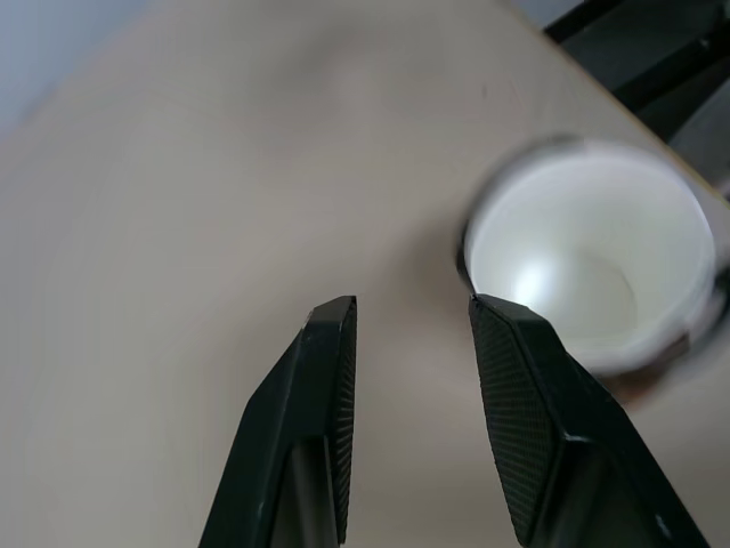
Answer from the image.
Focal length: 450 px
Pixel (561, 82) or pixel (509, 490), farther from camera?
Probably pixel (561, 82).

Quick one: depth of pixel (544, 55), in cm?
About 32.1 cm.

I'd like the distance from the camera to pixel (480, 328). I need it in cm.
Depth: 9.3 cm.

Camera distance of pixel (319, 317), in cm?
Around 8.2 cm.

Which object lies further away from the lens, pixel (487, 91) or pixel (526, 325)?
That would be pixel (487, 91).

